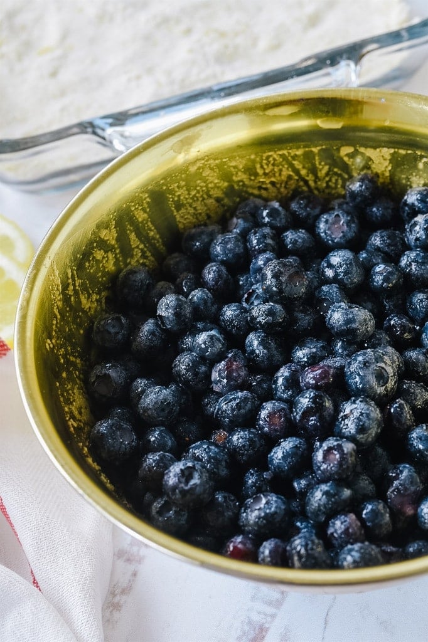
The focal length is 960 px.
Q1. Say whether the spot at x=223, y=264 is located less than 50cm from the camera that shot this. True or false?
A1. true

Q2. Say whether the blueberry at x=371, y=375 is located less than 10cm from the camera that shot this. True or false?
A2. false

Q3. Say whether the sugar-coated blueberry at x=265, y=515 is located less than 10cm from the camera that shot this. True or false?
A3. false

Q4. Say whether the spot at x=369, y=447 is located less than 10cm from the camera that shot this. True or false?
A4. false

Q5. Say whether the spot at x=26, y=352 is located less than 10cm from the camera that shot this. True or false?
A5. false

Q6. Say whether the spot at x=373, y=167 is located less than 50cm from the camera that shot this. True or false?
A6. true

